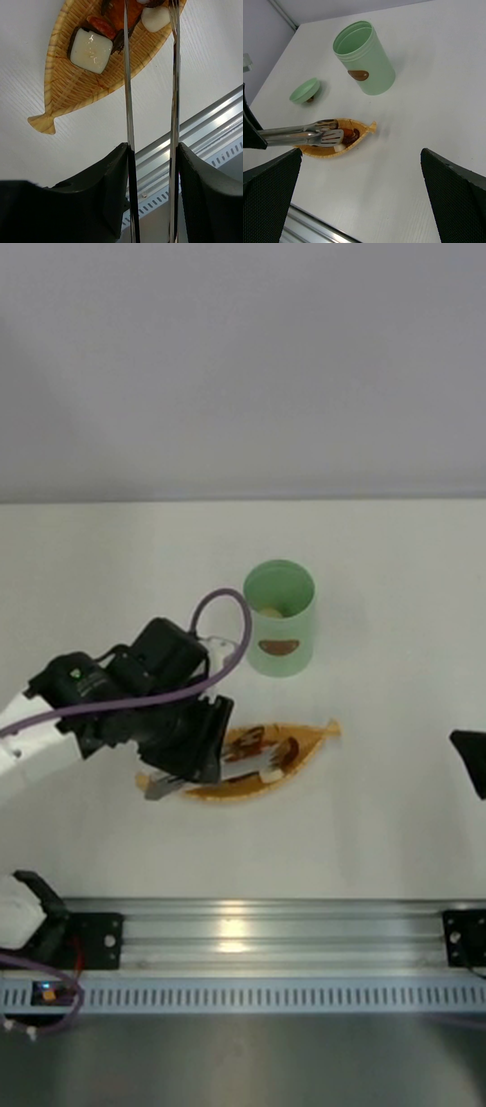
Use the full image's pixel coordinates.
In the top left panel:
Is the orange leaf-shaped tray at (72, 86) on the gripper's right or left side?
left

